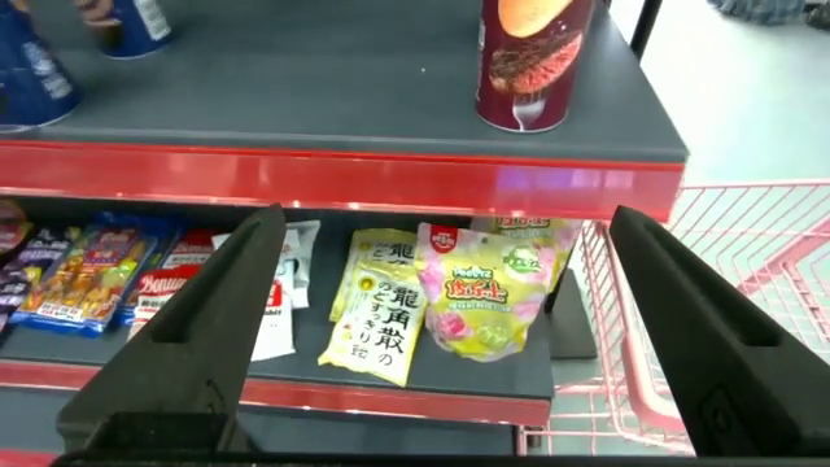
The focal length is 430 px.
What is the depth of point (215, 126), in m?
0.302
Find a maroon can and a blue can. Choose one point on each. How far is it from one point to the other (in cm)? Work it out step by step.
Maroon can: at (534, 30), depth: about 24.0 cm
Blue can: at (127, 25), depth: about 36.8 cm
Offset across the image: about 32.2 cm
Depth offset = 36.8 - 24.0 = 12.8 cm
Straight-line distance = sqrt(offset across the image^2 + depth offset^2) = sqrt(32.2^2 + 12.8^2) = 34.7 cm
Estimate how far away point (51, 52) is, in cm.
30.3
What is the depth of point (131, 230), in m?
0.762
